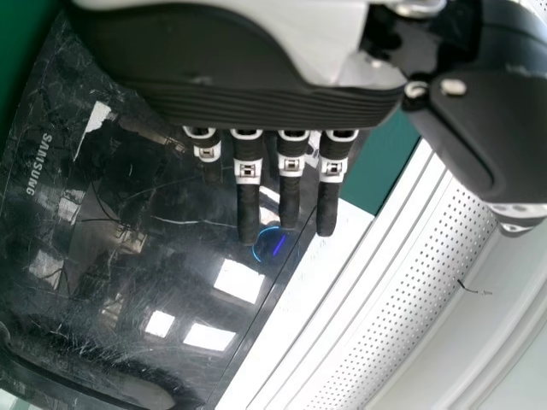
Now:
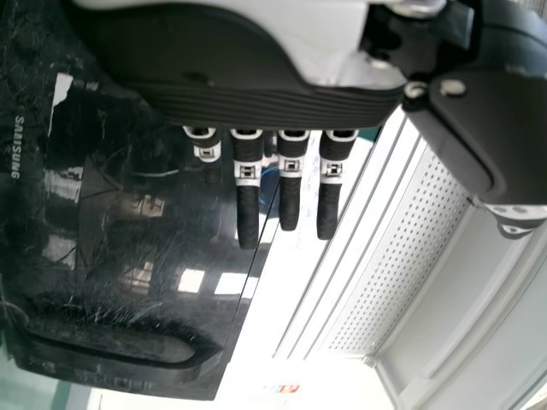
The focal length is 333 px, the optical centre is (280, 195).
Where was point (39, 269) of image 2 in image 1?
[33, 290]
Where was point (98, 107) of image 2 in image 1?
[130, 144]
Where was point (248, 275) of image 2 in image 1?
[245, 336]
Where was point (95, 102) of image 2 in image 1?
[128, 138]
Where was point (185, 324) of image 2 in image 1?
[171, 373]
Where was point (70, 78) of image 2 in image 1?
[108, 108]
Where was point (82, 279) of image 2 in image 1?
[75, 310]
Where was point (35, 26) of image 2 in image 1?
[83, 48]
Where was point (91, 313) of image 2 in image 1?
[78, 345]
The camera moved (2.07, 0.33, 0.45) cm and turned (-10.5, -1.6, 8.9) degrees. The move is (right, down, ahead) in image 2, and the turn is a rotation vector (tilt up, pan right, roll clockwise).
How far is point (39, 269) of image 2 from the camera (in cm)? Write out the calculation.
In image 1: (33, 290)
Lens distortion: too large to triangulate
Depth by eye ≈ 23.5 cm
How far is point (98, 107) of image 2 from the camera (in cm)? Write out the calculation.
In image 1: (130, 144)
Lens distortion: too large to triangulate
Depth by eye ≈ 20.2 cm
